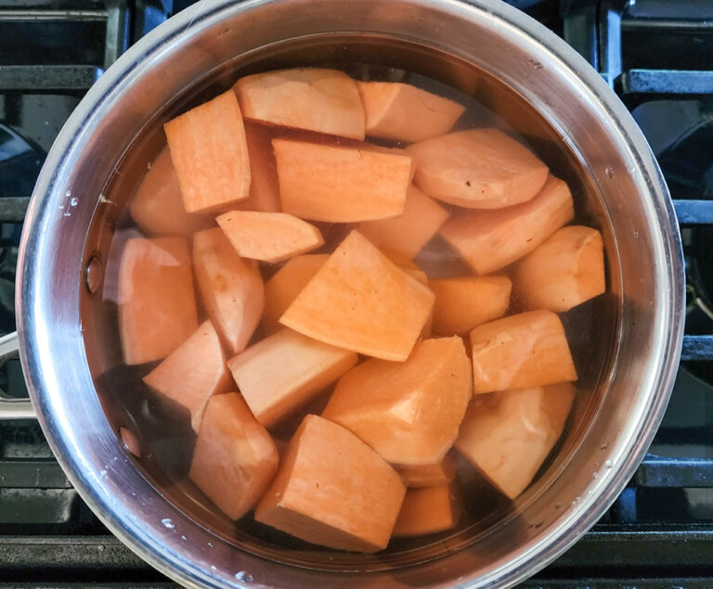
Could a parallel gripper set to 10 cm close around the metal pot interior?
no
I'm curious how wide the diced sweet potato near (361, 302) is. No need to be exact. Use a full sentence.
The diced sweet potato near (361, 302) has a width of 5 cm.
